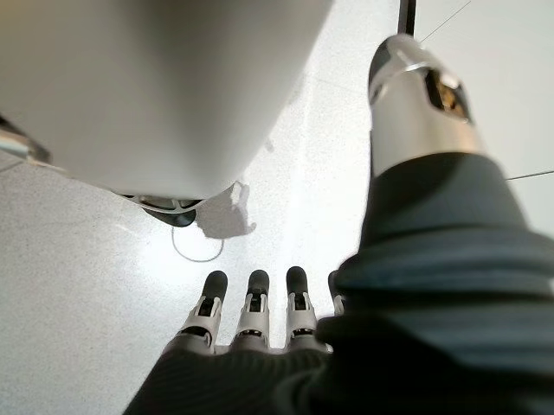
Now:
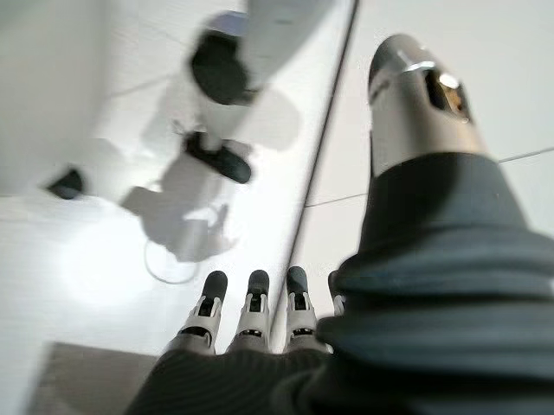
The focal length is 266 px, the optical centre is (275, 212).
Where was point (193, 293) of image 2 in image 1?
hidden
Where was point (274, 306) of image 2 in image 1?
hidden
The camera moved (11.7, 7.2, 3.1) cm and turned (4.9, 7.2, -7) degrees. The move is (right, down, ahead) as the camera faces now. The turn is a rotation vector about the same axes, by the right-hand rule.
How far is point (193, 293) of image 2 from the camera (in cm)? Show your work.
Same point in image 1: hidden, so can't triangulate
Estimated depth ≈ 60.1 cm
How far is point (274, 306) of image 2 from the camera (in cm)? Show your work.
Same point in image 1: hidden, so can't triangulate
Estimated depth ≈ 66.1 cm
